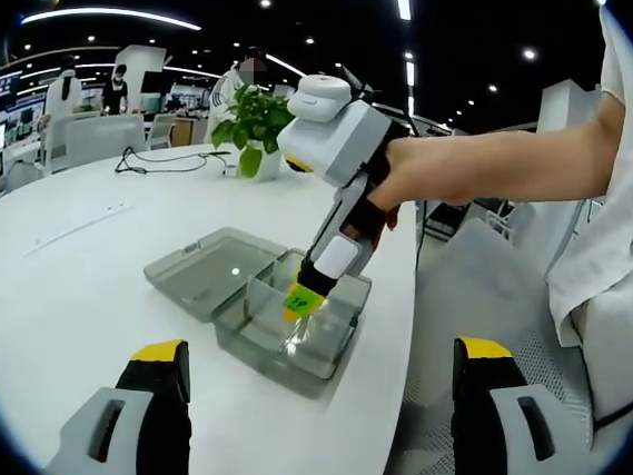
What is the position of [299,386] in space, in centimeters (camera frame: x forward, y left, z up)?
(18.3, 1.6, -13.6)

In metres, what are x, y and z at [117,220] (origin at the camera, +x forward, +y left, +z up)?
(0.325, 0.379, 0.033)

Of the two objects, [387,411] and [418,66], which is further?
[418,66]

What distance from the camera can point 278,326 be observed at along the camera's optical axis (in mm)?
243

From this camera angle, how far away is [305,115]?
0.141m

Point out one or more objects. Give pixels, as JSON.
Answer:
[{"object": "box", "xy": [282, 364]}]

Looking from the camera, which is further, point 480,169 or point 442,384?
point 442,384

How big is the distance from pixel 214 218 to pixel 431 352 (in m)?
0.430

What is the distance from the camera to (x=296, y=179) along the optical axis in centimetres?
83.0

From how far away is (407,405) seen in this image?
0.188 meters

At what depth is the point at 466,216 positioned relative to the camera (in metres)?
2.420

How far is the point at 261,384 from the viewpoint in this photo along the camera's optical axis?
0.176m

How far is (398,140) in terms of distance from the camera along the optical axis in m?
0.154

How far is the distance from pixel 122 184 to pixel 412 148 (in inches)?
27.38

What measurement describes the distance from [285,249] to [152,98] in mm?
3735

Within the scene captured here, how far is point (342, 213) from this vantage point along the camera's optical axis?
0.508 feet

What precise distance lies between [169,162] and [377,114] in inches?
33.53

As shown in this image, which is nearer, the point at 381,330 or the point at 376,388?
the point at 376,388
